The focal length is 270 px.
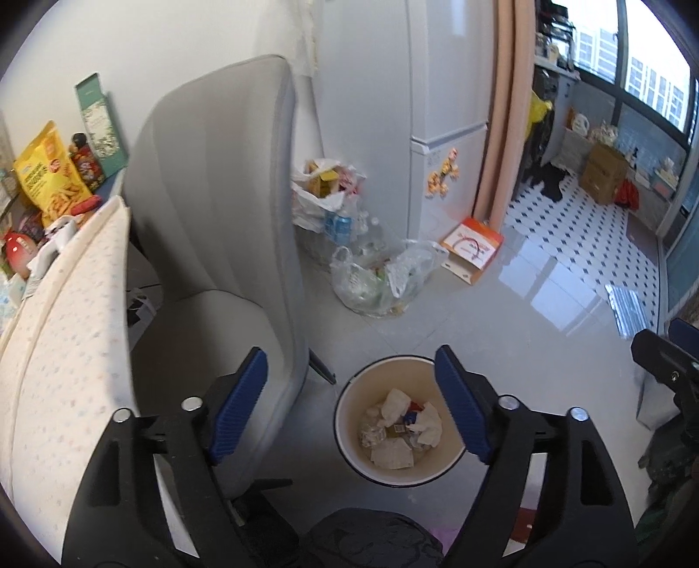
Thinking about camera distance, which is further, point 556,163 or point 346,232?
point 556,163

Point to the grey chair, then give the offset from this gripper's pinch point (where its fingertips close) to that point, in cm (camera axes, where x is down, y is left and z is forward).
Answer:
[219,219], offset (-14.7, 24.0, 31.7)

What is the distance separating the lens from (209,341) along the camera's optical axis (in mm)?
509

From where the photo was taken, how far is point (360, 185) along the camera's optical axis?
3.396 ft

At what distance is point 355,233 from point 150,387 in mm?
816

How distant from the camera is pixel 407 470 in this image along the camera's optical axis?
48.5 cm

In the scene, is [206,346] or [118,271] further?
[206,346]

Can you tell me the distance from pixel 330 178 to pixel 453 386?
1.020m

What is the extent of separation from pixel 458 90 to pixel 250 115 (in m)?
0.690

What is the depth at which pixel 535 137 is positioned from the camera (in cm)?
106.3

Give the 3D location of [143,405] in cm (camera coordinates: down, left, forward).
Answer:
(27.2, 44.5, 40.6)

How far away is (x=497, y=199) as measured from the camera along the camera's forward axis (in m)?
1.028

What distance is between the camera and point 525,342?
34.32 inches

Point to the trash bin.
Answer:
[350,428]

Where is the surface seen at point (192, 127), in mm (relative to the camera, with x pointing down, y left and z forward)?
(-276, 284, 369)

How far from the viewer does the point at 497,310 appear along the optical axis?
978 mm

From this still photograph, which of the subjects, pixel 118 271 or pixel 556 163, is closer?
pixel 118 271

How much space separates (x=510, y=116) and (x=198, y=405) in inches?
45.29

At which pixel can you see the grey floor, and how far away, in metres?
(503,315), 0.961 metres

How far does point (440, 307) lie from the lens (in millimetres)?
1019
